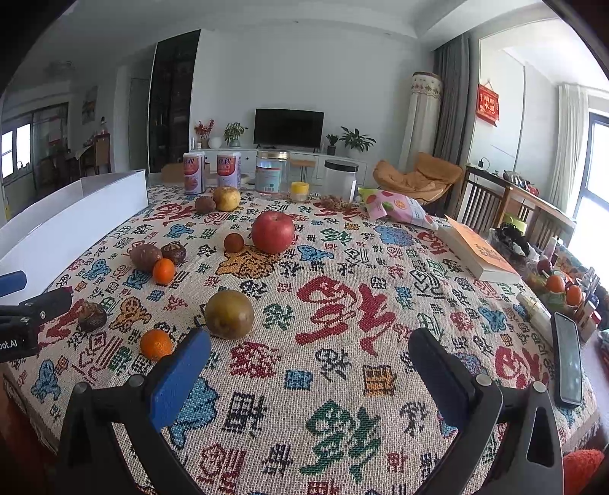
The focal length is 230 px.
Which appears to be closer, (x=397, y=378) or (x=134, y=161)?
(x=397, y=378)

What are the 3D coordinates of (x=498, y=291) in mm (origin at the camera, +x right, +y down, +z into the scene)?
(354, 54, 326)

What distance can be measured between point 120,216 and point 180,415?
1.480 ft

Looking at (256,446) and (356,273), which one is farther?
(356,273)

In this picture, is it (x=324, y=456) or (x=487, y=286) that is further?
(x=487, y=286)

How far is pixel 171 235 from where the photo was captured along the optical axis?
14.83 inches

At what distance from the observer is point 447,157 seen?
6.645ft

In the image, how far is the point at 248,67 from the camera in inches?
85.55

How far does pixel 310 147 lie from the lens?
2.65 meters

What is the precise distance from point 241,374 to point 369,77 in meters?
3.20

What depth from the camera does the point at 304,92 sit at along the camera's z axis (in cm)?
233.2

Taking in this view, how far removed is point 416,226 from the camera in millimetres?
534

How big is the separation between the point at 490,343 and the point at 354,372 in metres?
0.20

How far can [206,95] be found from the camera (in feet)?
7.67

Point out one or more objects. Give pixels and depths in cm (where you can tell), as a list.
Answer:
- apple [272, 232]: 32.6 cm
- phone [567, 361]
- tablecloth [342, 304]: 27.3 cm

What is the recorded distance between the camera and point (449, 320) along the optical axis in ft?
0.85

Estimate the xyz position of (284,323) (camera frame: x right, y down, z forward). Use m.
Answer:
(-0.025, 0.064, 0.239)

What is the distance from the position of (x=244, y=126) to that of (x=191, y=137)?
2.494 ft
